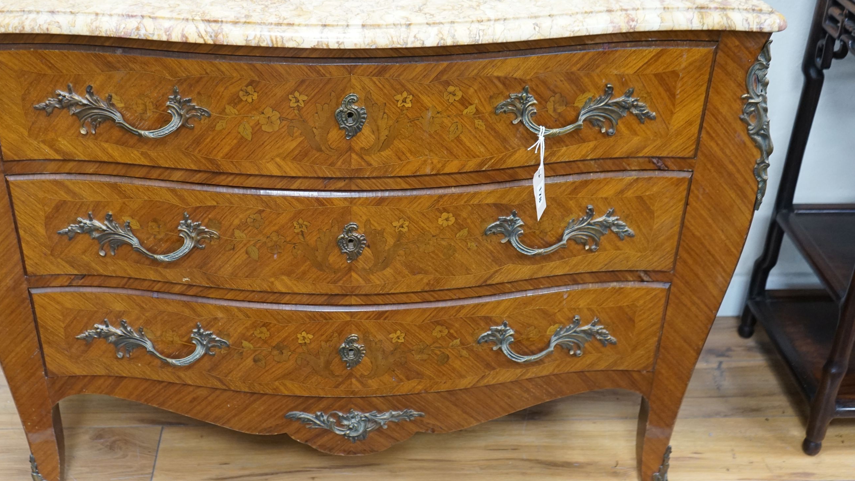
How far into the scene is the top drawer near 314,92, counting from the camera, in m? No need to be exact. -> 1.87 m
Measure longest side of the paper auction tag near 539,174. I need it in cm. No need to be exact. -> 13 cm
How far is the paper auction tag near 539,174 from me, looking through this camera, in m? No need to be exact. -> 1.94 m
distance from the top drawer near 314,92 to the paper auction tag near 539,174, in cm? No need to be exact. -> 34 cm
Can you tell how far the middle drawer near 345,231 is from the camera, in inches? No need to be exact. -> 78 in
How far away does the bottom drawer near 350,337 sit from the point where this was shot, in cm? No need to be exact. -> 207 cm
